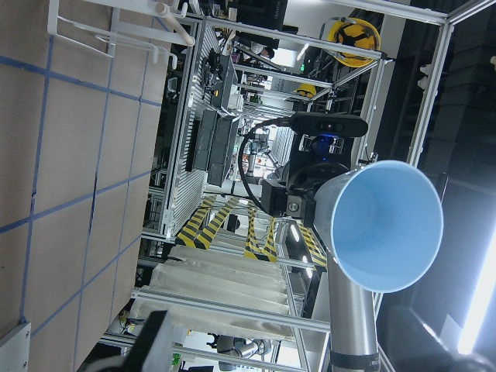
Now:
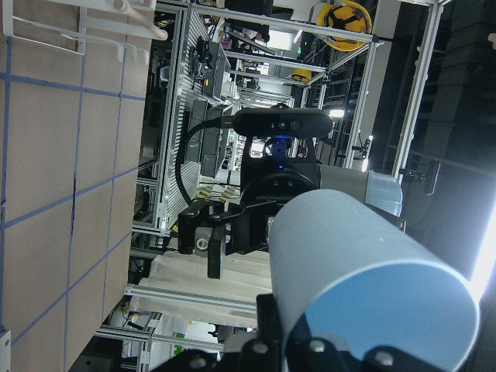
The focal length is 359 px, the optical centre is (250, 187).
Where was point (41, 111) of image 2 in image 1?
[72, 109]
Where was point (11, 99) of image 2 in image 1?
[48, 94]
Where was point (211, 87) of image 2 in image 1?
[220, 99]
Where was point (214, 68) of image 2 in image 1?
[224, 80]
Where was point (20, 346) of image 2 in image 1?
[38, 339]
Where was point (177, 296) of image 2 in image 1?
[183, 302]
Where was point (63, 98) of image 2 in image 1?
[92, 97]
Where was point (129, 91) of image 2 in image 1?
[148, 96]
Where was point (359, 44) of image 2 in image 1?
[367, 61]
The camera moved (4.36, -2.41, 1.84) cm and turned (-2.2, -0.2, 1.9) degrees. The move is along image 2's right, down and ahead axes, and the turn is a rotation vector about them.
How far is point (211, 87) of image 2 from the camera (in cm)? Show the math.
In image 1: (220, 99)
Lens distortion: small
Corrected for the turn = (220, 99) rotated by (2.2, 0.2, -1.9) degrees = (218, 85)
Shift in x = 218 − 211 = 7 px, too small to triangulate
Estimated depth ≈ 238.8 cm
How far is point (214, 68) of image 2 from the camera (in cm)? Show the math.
In image 1: (224, 80)
Lens distortion: small
Corrected for the turn = (224, 80) rotated by (2.2, 0.2, -1.9) degrees = (221, 66)
Shift in x = 221 − 214 = 7 px, too small to triangulate
Estimated depth ≈ 235.2 cm
